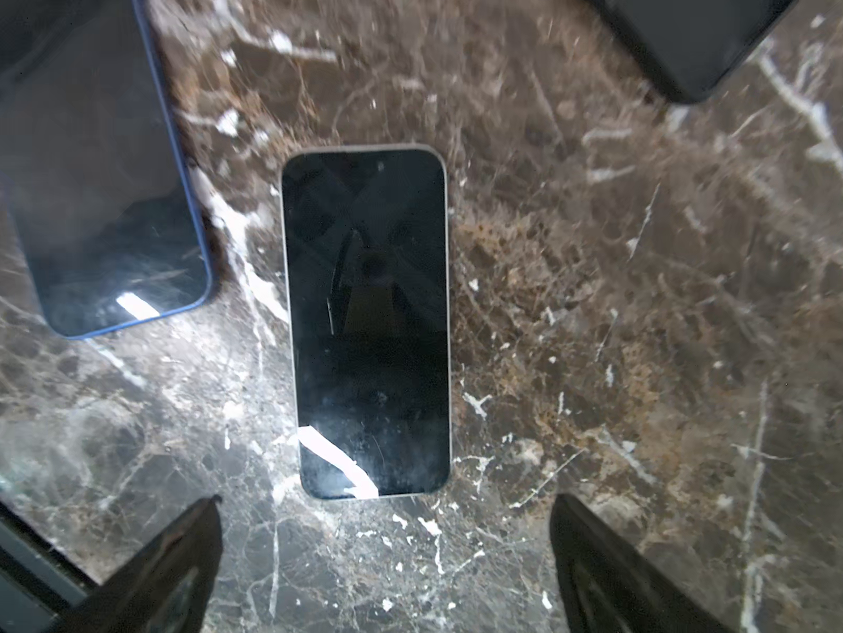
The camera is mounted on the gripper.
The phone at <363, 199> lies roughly 11 centimeters from the fingertips.
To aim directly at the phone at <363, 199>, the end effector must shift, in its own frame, up.
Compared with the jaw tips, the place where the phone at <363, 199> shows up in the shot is higher.
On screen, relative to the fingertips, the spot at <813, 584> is lower.
